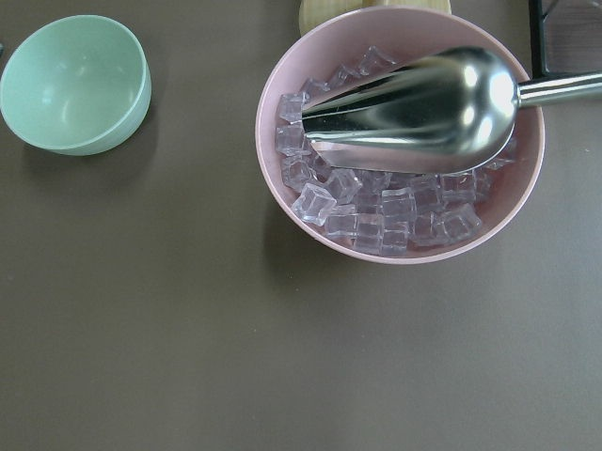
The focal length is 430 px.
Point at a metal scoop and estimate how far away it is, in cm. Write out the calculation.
Position in the image: (414, 98)
Edge pixels: (436, 54), (476, 165)
Span in the image = √((476 − 436)² + (165 − 54)²) = 118 px
Physical span ≈ 8.1 cm
Depth = focal length × physical span ÷ span in the image = 430 × 8.1 ÷ 118 = 29.5 cm
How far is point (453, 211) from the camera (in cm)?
32.2
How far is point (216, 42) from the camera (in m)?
0.443
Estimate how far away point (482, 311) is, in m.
0.358
